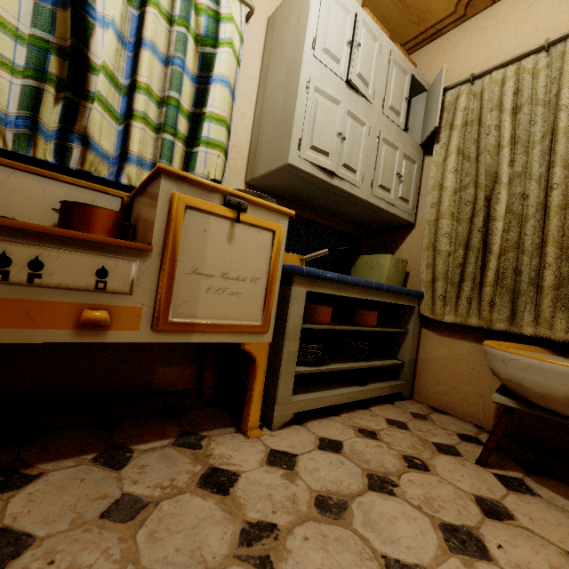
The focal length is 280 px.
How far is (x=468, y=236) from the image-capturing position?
6.31ft

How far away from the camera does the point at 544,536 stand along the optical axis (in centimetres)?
94

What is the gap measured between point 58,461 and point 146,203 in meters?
0.98

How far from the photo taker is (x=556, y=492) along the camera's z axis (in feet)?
3.92

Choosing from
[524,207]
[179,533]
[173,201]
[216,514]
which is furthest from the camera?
[524,207]

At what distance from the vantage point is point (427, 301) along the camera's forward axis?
2064 mm

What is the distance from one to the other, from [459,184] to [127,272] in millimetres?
2161

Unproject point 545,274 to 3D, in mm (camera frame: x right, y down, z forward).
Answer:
(1438, -56, 1568)

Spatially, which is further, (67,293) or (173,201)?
(173,201)

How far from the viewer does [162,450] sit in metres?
1.11

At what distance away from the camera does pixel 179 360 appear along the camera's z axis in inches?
67.4

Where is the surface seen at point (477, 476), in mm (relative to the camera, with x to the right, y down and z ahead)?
(838, 834, 1232)

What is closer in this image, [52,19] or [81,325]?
[81,325]

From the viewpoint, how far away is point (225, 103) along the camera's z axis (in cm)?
164

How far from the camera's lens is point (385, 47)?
6.28 ft

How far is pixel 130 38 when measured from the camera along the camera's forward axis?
1.43 meters

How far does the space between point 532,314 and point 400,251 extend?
100 centimetres

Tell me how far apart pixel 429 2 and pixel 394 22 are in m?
0.27

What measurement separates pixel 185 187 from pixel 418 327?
187cm

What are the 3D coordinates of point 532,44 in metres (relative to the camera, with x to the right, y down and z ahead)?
(1.60, -1.54, 1.83)

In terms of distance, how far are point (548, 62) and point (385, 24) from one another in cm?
125

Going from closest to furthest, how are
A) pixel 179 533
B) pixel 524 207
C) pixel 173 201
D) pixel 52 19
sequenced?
pixel 179 533, pixel 173 201, pixel 52 19, pixel 524 207

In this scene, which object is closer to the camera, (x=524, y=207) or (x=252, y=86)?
(x=524, y=207)
